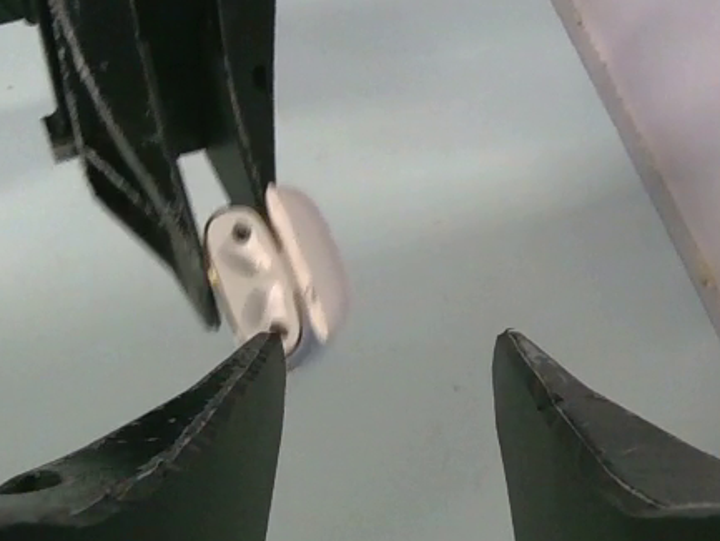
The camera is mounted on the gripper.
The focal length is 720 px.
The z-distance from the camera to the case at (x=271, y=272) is two hundred thirty-one millimetres.
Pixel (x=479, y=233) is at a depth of six hundred twenty-three millimetres.
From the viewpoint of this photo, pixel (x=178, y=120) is two hundred seventy millimetres away.
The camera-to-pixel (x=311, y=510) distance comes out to five hundred twenty-two millimetres.
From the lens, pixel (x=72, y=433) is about five hundred nineteen millimetres away.
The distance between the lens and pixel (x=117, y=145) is two hundred forty-six millimetres.
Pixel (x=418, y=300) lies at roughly five hundred ninety-three millimetres from the camera.
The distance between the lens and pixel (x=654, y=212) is six hundred fifty-nine millimetres.
